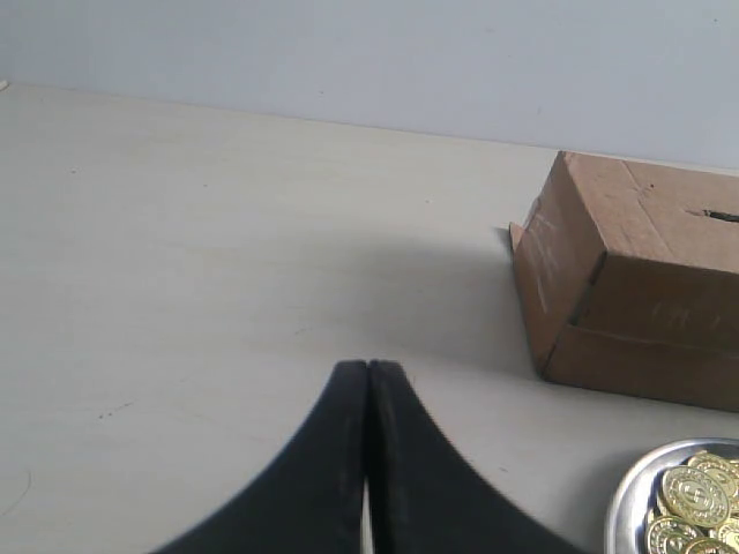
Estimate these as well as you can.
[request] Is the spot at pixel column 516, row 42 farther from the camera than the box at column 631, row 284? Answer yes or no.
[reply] Yes.
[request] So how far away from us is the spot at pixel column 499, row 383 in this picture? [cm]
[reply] Approx. 36.4 cm.
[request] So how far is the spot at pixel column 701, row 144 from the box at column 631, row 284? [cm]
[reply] Approx. 47.3 cm.
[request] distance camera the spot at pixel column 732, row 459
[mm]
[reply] Approx. 322 mm.
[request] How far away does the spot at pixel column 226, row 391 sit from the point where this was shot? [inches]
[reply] Approx. 13.1 in.
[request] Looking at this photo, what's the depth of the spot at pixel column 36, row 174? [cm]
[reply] Approx. 49.7 cm.
